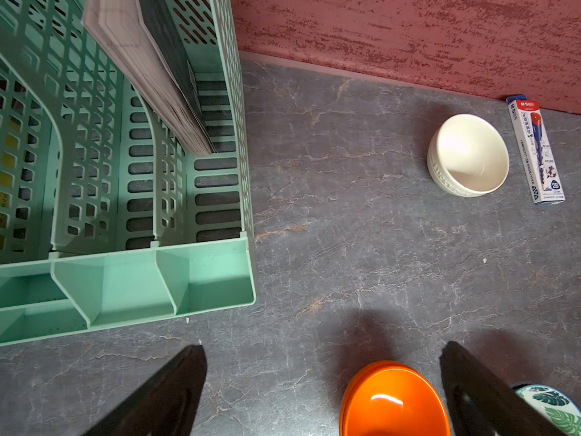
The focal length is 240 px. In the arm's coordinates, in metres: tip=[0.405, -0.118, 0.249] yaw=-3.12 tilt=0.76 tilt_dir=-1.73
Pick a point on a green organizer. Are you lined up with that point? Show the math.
Green organizer: pixel (127, 287)
Where the gripper would land if lowered vertically: (290, 309)
Gap right in the image ≈ -0.182 m
Gap up in the image ≈ 0.025 m
Image right, in the arm's axes = (cos(yaw), sin(yaw)) = (cos(-3.12), sin(-3.12)) = (-1.000, -0.022)
Image up, in the arm's axes = (-sin(yaw), cos(yaw)) = (0.022, -1.000)
Move = gap right · image right + gap up · image up = -0.182 · (-1.000, -0.022) + 0.025 · (0.022, -1.000) = (0.183, -0.021) m
New position = tip + move = (0.405, -0.118) + (0.183, -0.021) = (0.588, -0.139) m
Length of the move = √(0.183² + (-0.021)²) = 0.184 m
Lined up (within 0.02 m)? 0.184 ≥ 0.02, so no
